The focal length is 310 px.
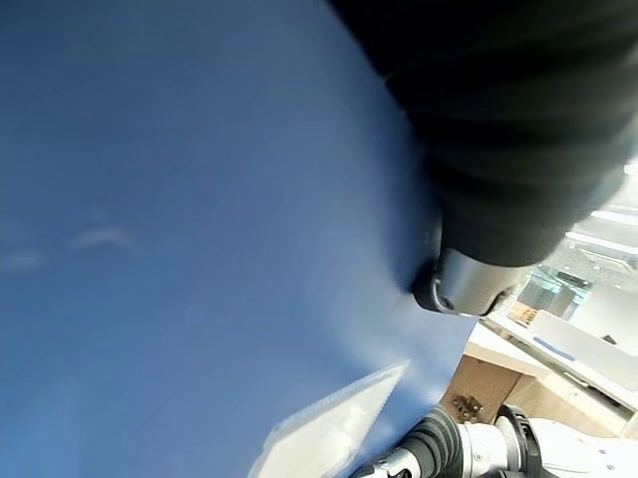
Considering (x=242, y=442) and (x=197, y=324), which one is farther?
(x=242, y=442)

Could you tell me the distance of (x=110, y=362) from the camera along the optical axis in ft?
0.202

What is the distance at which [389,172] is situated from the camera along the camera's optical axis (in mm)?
72

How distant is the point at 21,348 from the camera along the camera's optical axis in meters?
0.050

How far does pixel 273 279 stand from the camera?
7.4 cm

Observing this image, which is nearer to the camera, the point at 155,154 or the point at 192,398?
the point at 155,154

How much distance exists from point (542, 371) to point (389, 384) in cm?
43.3

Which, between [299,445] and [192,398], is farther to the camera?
[299,445]

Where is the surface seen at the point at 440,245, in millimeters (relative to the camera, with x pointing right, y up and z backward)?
(31, 3, -86)

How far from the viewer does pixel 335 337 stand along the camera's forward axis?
110 mm

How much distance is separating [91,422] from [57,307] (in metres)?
0.032

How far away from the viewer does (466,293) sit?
8.2 cm

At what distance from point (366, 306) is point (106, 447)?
74 millimetres

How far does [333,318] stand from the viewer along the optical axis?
0.099 metres

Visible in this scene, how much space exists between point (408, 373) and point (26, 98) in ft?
0.653

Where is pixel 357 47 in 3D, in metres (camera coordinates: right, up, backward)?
(0.005, 0.033, -0.050)

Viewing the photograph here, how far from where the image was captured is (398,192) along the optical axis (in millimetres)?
77
